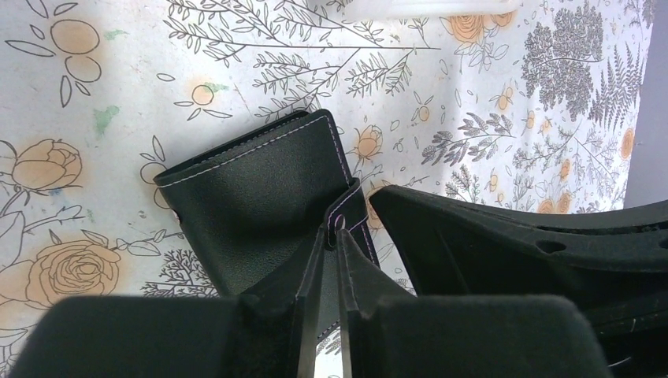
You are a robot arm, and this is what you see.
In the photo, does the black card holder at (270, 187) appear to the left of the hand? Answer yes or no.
Yes
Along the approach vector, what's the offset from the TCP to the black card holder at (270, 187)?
0.012 m.
